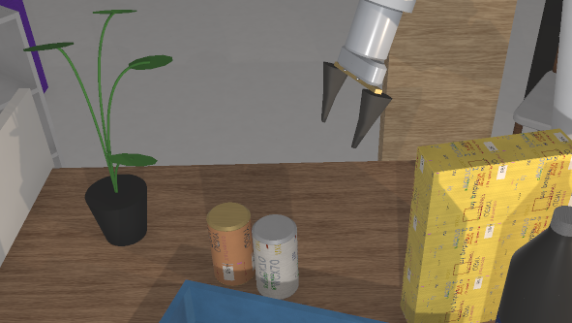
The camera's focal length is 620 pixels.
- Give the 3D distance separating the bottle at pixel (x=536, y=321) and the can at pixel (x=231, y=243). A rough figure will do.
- 45 cm
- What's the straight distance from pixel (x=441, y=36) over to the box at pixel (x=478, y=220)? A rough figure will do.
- 156 cm
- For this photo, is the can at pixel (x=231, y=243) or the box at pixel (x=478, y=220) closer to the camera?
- the box
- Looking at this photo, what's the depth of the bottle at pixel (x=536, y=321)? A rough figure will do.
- 65 cm
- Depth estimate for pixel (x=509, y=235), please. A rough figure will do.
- 80 cm
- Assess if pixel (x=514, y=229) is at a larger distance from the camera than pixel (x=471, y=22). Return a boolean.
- false
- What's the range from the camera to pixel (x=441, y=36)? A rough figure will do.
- 222 cm
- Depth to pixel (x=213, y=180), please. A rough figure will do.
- 121 cm
